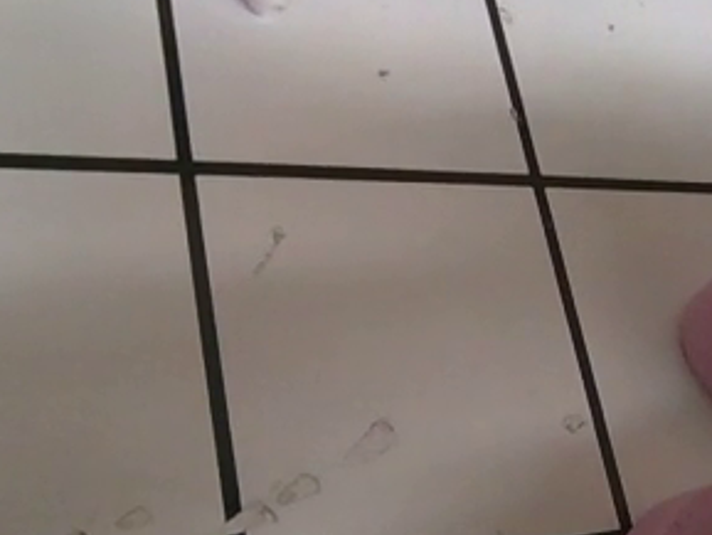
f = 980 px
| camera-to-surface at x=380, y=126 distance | 26.2 centimetres |
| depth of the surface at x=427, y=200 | 25.7 centimetres |
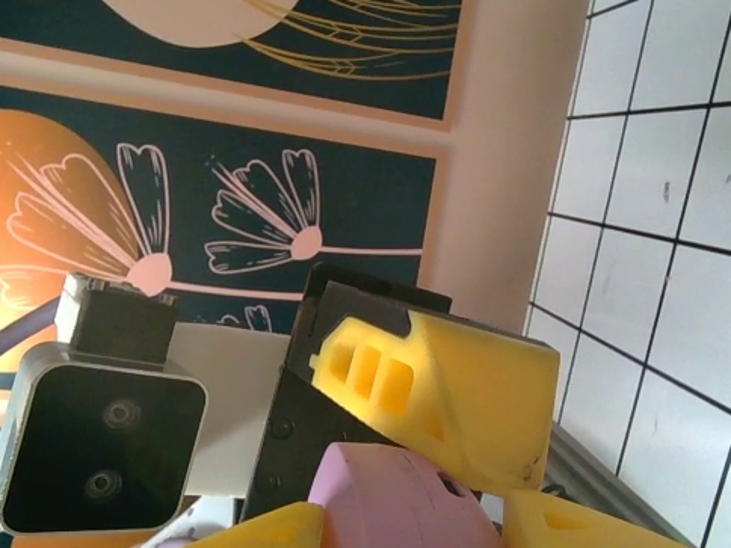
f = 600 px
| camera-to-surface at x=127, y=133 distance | 62.8 centimetres |
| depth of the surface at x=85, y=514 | 14.4 centimetres |
